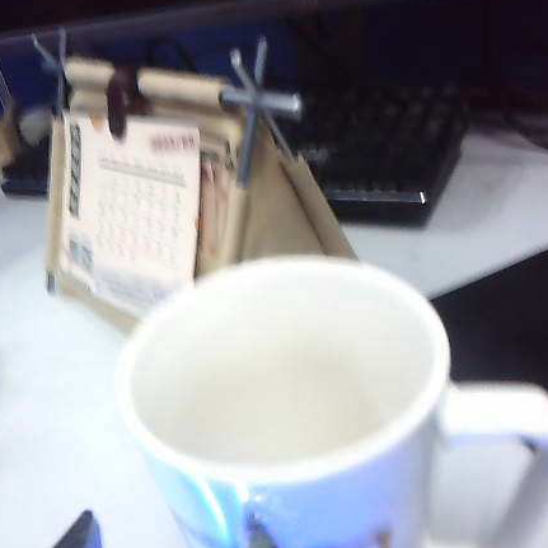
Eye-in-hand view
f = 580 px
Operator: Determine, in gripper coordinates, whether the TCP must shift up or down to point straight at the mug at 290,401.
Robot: down
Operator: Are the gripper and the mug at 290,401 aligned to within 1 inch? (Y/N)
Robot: N.
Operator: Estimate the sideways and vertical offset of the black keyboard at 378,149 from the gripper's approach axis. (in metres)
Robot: right: 0.113, down: 0.051
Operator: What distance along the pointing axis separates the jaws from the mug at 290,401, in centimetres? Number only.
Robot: 8.3
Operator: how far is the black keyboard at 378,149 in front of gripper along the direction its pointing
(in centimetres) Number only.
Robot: 34.7
